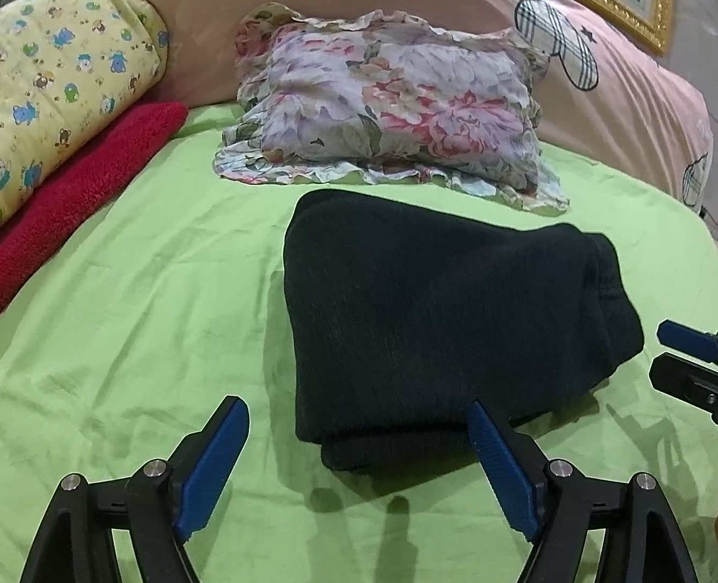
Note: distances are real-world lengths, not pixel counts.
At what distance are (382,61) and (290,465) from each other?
0.422m

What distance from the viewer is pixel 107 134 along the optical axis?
0.315m

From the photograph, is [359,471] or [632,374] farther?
[632,374]

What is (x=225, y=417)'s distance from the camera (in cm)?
9.4

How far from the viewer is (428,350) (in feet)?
0.505

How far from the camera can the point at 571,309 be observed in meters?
0.178

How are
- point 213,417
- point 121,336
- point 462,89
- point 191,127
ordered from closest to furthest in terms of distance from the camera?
point 213,417 < point 121,336 < point 462,89 < point 191,127

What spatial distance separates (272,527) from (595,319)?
0.231 m

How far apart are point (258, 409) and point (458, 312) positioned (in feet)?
0.397

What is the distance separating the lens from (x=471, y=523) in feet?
0.440

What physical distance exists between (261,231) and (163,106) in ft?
1.029

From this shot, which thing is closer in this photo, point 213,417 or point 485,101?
point 213,417

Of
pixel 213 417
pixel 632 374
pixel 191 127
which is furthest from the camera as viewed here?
pixel 191 127

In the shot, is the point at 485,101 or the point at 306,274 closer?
the point at 306,274

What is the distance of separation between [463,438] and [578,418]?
0.125 meters

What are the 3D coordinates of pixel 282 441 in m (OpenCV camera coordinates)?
(-0.041, 0.078, 0.157)

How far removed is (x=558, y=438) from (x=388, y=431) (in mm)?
139

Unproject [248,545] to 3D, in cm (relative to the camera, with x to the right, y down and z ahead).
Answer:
(-5.2, 11.8, 11.4)

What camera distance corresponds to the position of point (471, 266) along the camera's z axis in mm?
190

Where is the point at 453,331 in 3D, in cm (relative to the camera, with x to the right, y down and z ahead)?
(4.8, 2.0, 16.3)

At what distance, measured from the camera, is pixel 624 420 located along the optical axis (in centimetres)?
18.5

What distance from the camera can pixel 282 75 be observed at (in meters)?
0.351

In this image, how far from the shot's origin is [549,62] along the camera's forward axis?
14.55 inches
